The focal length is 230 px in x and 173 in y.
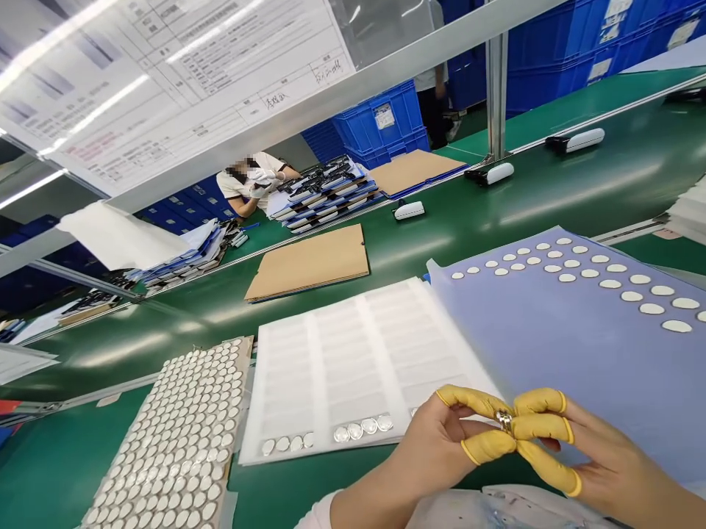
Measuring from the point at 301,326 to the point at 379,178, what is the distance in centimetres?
190.0

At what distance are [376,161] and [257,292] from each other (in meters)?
1.19

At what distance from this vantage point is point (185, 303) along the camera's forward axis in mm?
1561

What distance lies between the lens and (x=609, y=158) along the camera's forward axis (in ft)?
2.85

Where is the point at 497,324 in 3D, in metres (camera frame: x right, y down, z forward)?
(0.281, 0.154, 0.457)

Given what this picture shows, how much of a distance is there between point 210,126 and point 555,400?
449 mm

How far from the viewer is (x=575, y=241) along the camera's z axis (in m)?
0.56

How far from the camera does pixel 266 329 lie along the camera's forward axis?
667 millimetres

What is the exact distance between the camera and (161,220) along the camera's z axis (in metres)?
3.91

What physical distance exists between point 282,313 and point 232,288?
1.433 ft

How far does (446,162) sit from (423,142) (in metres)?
0.49

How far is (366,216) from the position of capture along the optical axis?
1053 millimetres

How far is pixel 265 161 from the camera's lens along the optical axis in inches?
50.89

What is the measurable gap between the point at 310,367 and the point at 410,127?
157.6 cm

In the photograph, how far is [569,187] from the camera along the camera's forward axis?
2.912 ft

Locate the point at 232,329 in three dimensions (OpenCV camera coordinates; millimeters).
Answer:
(-843, 607, 1595)

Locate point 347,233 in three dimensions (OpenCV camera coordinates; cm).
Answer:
(-2.3, -16.2, 89.5)

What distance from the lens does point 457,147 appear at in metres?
1.20
